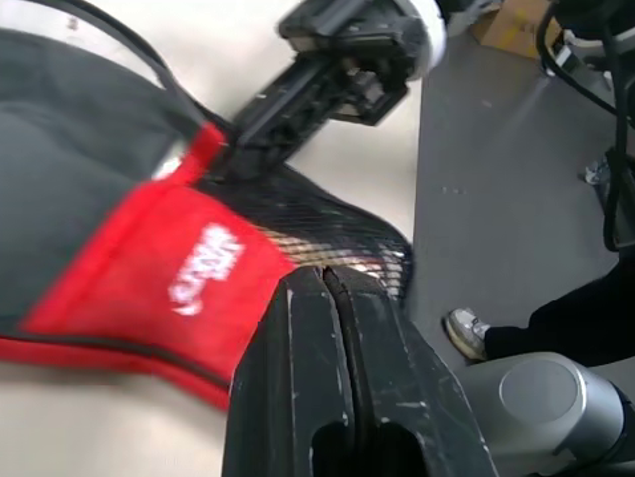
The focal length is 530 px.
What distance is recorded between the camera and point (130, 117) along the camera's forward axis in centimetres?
24.3

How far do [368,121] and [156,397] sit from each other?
159 mm

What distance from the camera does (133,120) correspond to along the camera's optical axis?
0.799 feet

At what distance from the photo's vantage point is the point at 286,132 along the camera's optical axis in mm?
239

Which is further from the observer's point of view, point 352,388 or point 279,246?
point 279,246

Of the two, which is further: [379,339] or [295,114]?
[295,114]

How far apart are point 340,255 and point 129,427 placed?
11.9cm

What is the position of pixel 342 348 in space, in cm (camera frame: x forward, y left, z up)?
(6.9, -0.3, -1.4)

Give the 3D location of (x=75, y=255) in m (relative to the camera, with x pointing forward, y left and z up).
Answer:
(0.193, 0.092, -0.007)

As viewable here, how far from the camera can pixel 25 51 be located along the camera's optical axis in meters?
0.23

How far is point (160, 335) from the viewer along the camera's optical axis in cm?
18.8

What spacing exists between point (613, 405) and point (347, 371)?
0.39 m

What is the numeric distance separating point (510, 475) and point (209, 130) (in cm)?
32.7

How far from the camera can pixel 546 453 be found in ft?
1.23

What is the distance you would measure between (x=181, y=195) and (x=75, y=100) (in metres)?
0.07

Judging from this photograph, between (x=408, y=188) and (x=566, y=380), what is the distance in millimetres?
195

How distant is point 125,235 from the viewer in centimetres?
19.8

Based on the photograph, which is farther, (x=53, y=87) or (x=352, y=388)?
(x=53, y=87)

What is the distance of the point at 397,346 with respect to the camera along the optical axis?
70mm

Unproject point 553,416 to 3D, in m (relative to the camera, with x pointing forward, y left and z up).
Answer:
(0.374, -0.163, -0.124)

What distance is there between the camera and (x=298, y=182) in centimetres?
27.2
